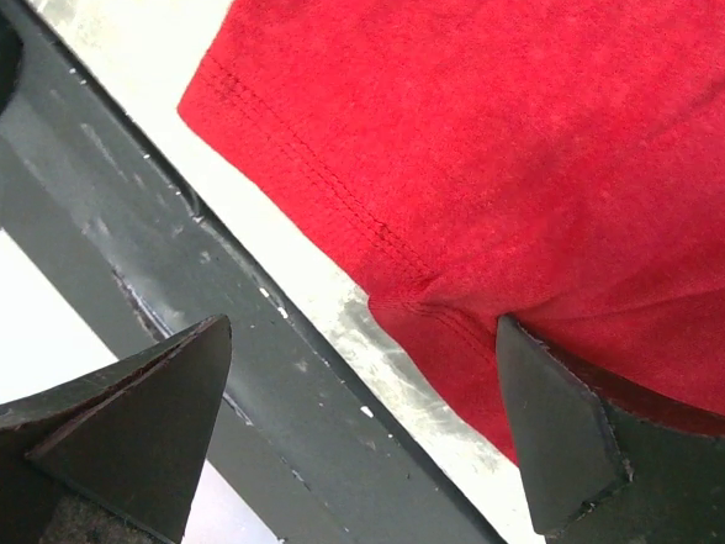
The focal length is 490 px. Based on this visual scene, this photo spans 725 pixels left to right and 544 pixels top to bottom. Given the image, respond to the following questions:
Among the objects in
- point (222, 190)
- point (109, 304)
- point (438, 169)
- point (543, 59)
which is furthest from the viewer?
point (109, 304)

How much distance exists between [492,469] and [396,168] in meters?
0.116

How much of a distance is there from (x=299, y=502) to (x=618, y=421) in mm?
204

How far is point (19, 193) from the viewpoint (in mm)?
251

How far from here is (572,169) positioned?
0.389 ft

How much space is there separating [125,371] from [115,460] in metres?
0.019

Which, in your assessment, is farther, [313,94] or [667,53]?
[313,94]

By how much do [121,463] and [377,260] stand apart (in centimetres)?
9.1

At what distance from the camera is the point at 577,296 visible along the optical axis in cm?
12.0

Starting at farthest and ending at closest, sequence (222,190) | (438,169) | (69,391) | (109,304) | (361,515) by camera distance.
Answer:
(109,304) → (361,515) → (222,190) → (438,169) → (69,391)

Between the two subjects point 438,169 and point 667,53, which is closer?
point 667,53

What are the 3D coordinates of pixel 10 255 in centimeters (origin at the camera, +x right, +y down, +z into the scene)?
(-20.2, -0.9, 28.2)

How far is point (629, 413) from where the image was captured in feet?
0.238

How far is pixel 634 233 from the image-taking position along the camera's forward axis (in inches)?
4.24

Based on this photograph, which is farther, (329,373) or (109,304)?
(109,304)

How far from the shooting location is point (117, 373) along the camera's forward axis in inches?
3.89

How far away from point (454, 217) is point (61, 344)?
0.873ft

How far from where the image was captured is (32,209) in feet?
0.821

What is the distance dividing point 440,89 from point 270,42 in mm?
56

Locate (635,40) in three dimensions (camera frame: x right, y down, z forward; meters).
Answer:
(0.061, -0.052, 0.105)

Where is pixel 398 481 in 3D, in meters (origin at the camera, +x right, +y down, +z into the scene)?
(0.015, 0.088, 0.204)

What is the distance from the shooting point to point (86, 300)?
25.8 centimetres

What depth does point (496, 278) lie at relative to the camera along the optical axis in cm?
12.6
